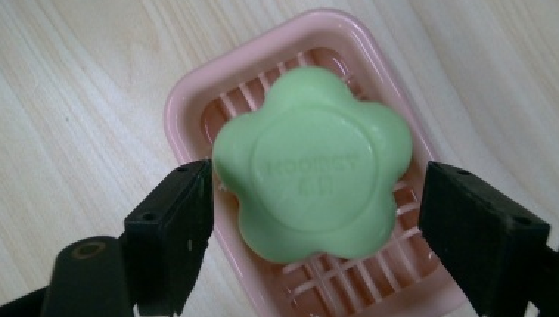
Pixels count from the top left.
How far does the dish at column 188, row 103 lie from the point of view of this shot? Answer in millimeters. A rough figure will do. -> about 119 mm
How far does the spot at pixel column 214, row 86 lie from the point of view of this shot? Answer in millimeters. A rough figure will do. -> about 119 mm
How far does the spot at pixel column 317, row 244 lie from the point of view of this shot? Answer in millimeters. A rough figure will do. -> about 98 mm
How far does the soap at column 313, row 162 lie from the point of view of this shot? Answer in millimeters. A rough figure will do. -> about 96 mm
How far does the spot at pixel column 425, row 258 lie from the point of view of this shot? Answer in millimeters. A rough figure will do. -> about 129 mm
